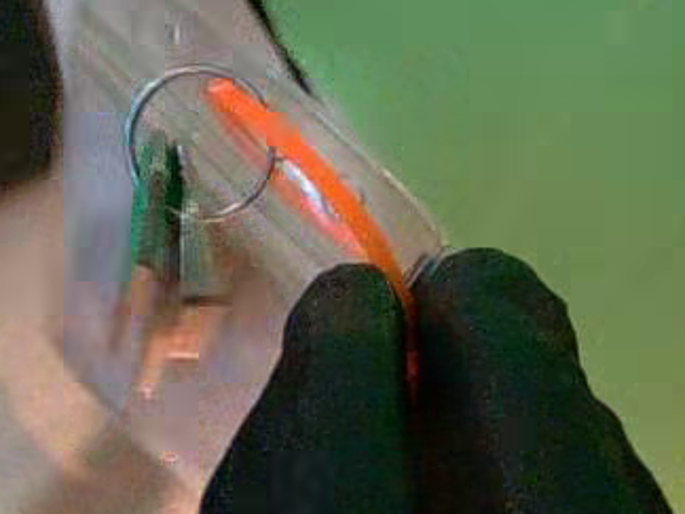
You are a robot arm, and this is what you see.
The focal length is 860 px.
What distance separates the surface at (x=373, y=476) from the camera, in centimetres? 6.5 centimetres
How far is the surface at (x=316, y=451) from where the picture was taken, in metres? 0.066 metres
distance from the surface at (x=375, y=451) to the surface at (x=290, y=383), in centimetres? 1.1 centimetres
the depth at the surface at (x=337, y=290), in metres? 0.090 metres
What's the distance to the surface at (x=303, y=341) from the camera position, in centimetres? 8.0 centimetres
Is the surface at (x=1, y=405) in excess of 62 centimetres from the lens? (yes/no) yes
